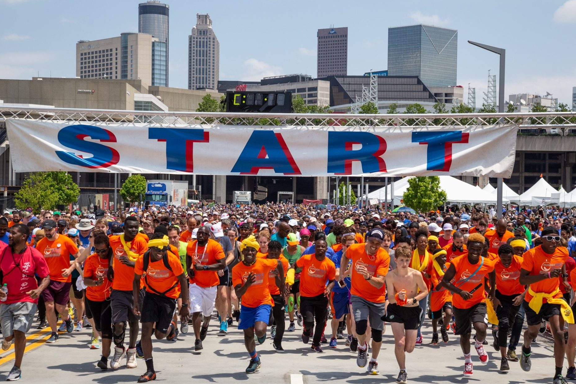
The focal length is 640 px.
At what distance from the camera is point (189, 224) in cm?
1324

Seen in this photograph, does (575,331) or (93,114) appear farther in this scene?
(93,114)

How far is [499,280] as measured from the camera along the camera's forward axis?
8.97 m

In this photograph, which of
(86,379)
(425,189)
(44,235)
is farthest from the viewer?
(425,189)

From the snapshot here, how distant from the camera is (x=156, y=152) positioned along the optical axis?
1323cm

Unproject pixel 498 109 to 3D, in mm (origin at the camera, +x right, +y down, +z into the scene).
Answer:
(4367, -1704, 13300)

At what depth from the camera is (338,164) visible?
1347 centimetres

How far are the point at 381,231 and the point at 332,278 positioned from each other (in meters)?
1.33

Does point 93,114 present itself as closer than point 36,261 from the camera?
No

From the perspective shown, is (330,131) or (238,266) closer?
(238,266)

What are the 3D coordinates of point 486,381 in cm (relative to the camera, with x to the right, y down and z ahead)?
(245, 235, 797)

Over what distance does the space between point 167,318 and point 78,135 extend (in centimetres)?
638

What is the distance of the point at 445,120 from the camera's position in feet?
52.6

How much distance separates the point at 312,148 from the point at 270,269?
511 centimetres

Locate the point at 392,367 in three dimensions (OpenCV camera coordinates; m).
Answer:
(1.42, 2.39, 8.75)

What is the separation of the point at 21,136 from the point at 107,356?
257 inches

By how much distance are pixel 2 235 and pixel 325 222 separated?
27.1 feet

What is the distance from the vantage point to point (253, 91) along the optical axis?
13575 mm

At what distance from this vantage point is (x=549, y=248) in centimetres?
833

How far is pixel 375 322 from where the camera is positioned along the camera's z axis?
8.31 m

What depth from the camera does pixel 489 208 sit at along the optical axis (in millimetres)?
44530

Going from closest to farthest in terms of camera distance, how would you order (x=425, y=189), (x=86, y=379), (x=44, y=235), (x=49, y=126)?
1. (x=86, y=379)
2. (x=44, y=235)
3. (x=49, y=126)
4. (x=425, y=189)

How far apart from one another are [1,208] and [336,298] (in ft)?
111
